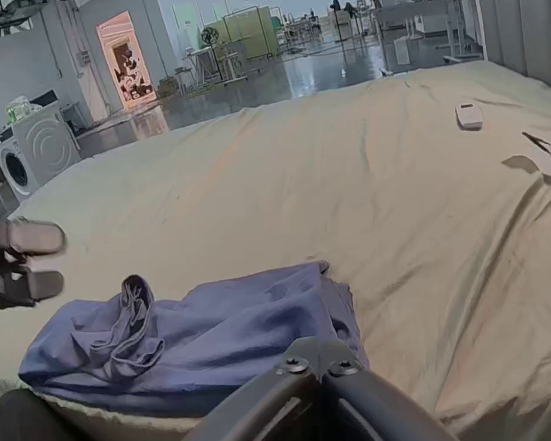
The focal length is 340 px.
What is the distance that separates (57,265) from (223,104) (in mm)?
4086

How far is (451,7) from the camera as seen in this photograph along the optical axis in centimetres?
260.2

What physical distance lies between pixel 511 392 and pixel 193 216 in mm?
544

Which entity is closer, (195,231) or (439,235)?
(439,235)

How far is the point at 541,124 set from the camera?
49.5 cm

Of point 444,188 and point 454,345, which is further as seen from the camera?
point 444,188

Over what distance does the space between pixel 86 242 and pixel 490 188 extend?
2.487 ft

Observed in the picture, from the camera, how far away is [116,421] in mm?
295

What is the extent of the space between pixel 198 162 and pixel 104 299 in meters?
0.478

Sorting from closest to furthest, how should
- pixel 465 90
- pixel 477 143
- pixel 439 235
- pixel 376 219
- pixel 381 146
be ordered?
pixel 439 235
pixel 376 219
pixel 477 143
pixel 381 146
pixel 465 90

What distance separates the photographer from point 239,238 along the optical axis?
50.5 centimetres

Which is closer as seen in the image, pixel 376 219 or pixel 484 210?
pixel 484 210

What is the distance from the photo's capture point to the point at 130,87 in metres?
7.578

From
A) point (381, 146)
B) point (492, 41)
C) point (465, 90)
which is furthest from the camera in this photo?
point (492, 41)

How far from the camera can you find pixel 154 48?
6.853m

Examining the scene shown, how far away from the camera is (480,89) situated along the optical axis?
2.384ft

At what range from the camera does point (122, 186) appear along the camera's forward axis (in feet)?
2.964

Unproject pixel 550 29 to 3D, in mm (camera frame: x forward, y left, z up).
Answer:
(523, -629, 444)

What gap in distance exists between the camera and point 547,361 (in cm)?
19.9

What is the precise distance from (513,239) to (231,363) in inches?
12.75

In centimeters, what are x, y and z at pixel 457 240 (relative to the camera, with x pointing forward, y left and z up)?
(35.3, -20.9, -2.5)

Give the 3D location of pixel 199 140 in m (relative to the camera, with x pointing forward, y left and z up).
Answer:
(1.057, 0.248, 0.251)

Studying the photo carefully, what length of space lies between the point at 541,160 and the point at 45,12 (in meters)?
9.521
